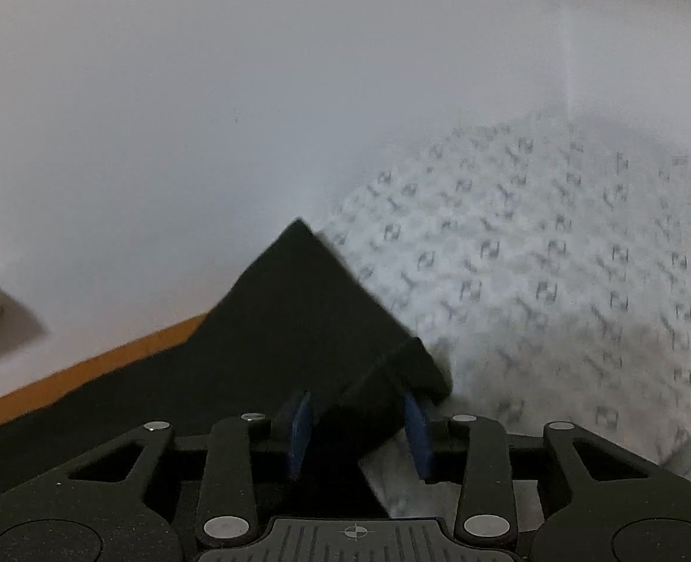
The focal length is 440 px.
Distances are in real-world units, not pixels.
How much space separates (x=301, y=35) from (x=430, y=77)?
109mm

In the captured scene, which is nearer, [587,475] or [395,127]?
[587,475]

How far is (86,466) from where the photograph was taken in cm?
6.9

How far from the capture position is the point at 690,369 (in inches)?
5.49

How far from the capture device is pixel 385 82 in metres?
0.313

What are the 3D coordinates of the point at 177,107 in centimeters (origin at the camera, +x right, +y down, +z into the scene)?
(-11.7, -12.1, 27.5)

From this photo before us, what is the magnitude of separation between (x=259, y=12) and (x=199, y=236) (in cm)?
17.2

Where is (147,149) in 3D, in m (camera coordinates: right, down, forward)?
(-0.140, -0.094, 0.282)

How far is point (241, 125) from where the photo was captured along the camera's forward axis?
0.297 meters

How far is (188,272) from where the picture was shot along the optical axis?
1.105 ft

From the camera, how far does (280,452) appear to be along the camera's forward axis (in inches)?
3.59

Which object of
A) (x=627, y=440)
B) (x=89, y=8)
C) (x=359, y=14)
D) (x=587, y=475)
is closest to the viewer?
(x=587, y=475)

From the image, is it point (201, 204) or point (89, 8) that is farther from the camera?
point (201, 204)

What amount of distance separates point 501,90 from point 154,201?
11.80 inches

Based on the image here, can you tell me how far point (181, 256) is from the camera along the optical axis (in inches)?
12.92

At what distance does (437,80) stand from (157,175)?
0.228 metres

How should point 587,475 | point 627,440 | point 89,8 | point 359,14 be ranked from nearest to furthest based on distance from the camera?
point 587,475 → point 627,440 → point 89,8 → point 359,14

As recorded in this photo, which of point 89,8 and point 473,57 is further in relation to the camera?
point 473,57

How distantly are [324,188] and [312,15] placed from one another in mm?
135

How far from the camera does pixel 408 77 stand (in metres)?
0.316

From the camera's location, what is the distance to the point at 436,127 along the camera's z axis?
1.129ft

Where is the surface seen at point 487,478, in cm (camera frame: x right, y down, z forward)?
(2.5, 3.5, 7.0)

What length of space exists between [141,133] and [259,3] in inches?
4.78
